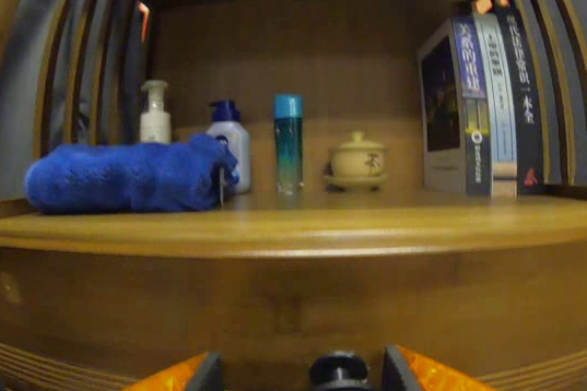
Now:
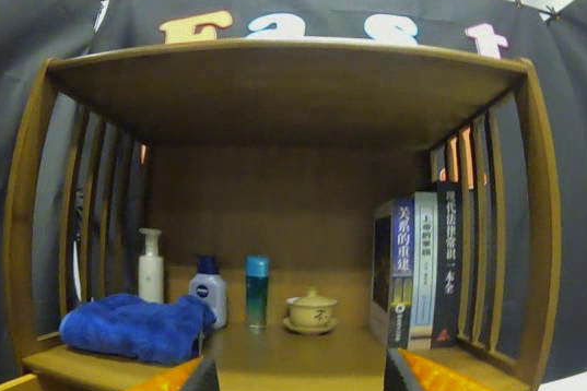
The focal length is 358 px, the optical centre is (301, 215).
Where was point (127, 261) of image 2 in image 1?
[126, 124]
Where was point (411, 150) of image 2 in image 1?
[450, 0]
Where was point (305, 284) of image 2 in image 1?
[347, 132]
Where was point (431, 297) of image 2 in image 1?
[511, 126]
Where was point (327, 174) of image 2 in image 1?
[359, 20]
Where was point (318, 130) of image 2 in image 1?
out of view
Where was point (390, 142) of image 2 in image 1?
out of view
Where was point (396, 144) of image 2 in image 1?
out of view
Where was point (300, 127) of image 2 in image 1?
out of view
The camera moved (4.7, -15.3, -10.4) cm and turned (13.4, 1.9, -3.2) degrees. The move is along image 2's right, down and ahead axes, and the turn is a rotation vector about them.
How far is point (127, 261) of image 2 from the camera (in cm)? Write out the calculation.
Same point in image 1: (126, 124)
Lens distortion: too large to triangulate
Depth ≈ 59.7 cm
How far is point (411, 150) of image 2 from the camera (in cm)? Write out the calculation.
Same point in image 1: (450, 0)
Lens distortion: too large to triangulate
Depth ≈ 68.1 cm
